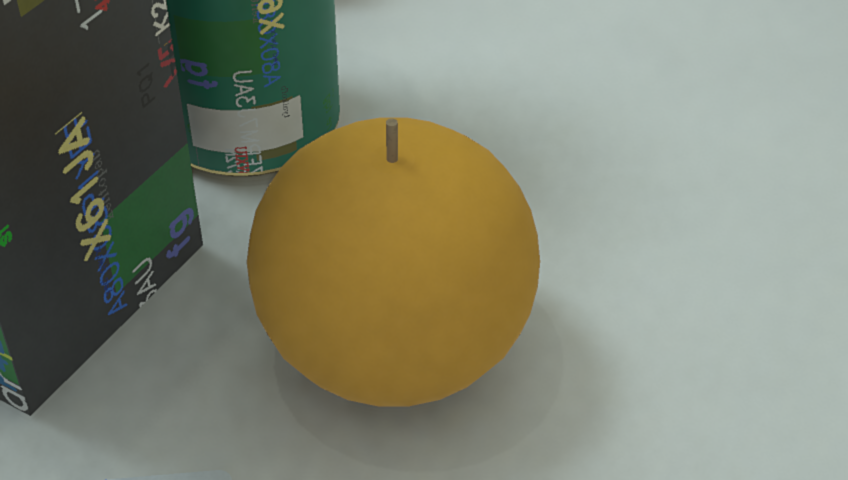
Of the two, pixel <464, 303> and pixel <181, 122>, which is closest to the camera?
Pixel <464, 303>
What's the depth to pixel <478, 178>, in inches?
About 11.4 in
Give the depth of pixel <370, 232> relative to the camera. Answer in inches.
About 10.9 in
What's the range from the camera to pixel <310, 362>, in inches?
About 11.4 in
